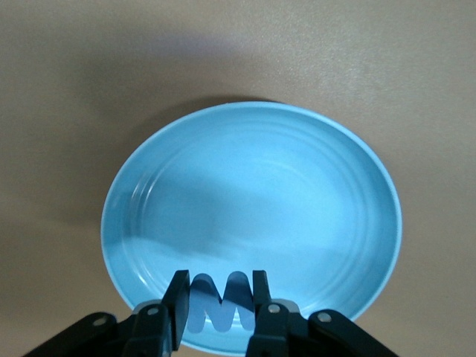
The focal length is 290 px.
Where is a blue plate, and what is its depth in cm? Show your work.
Position in the image: (247, 186)
Opposite edges: (106, 200), (401, 215)
Size in the image = √((401 - 106)² + (215 - 200)²) = 295 px
Real size ≈ 17.9 cm
Distance = focal length · real size / size in the image = 290 · 17.9 / 295 = 17.6 cm
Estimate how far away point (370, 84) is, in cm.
17.1
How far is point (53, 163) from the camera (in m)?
0.19
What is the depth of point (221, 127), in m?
0.17
